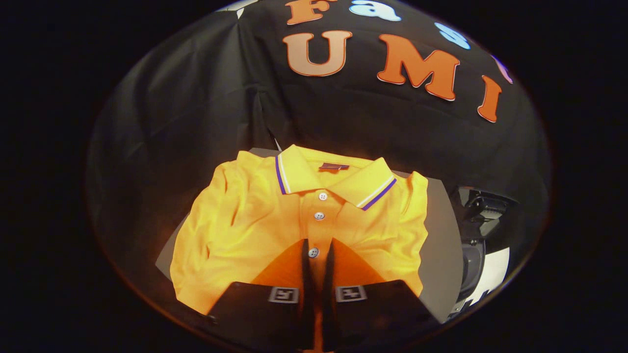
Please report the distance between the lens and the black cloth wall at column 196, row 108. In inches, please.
18.0 inches
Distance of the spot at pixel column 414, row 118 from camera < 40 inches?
Yes
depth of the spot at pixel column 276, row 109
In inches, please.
30.8 inches
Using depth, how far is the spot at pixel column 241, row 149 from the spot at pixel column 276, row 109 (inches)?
12.7 inches
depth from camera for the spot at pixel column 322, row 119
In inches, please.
30.3 inches
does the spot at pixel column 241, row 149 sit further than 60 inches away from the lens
No
